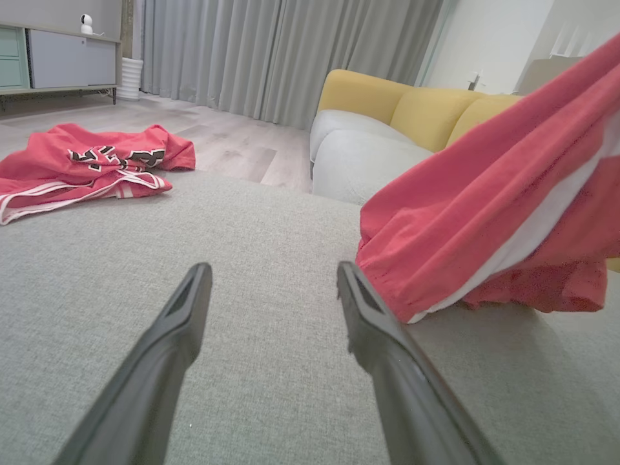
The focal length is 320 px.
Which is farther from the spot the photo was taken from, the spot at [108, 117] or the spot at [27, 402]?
The more distant is the spot at [108, 117].
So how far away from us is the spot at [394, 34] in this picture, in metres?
3.44 m from the camera.
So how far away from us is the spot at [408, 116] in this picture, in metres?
Close to 2.40 m.
